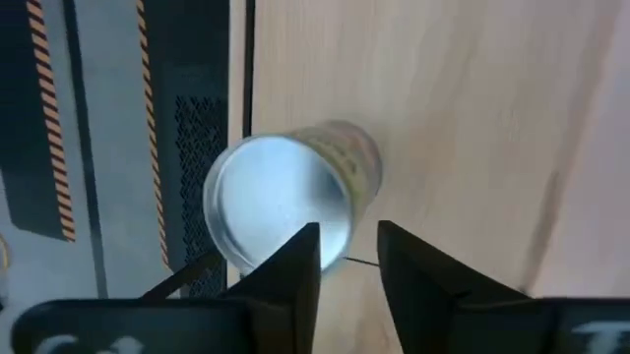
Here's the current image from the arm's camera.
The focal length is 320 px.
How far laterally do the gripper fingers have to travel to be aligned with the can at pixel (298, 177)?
left: 1.8 centimeters
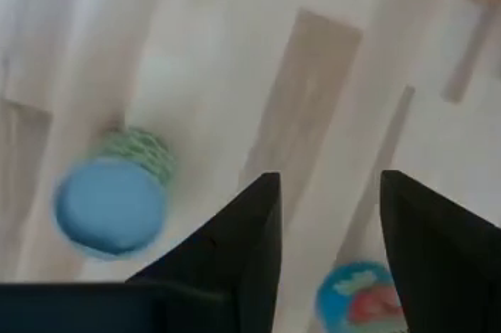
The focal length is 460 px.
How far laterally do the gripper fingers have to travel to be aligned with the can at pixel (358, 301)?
right: 3.8 centimeters
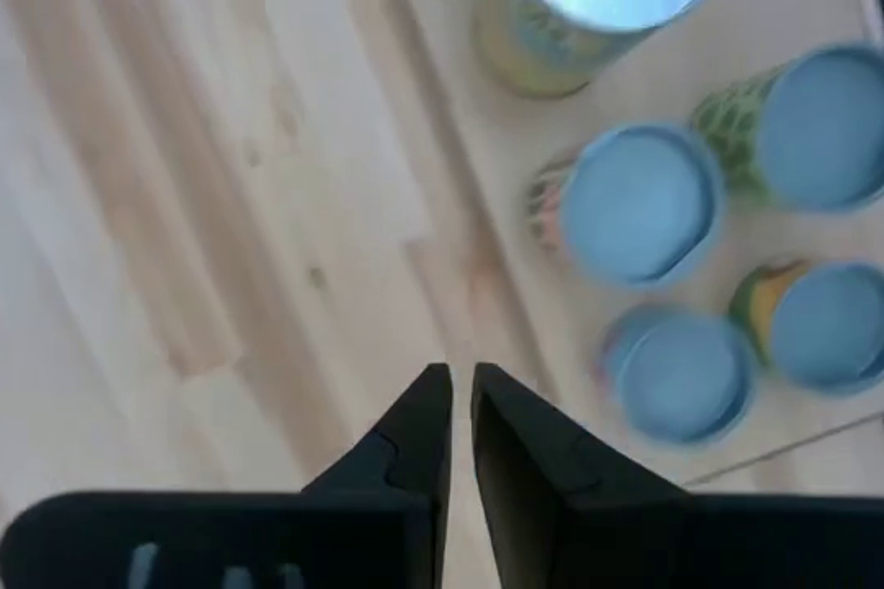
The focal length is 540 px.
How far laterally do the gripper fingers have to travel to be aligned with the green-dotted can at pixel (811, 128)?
right: 14.6 centimeters
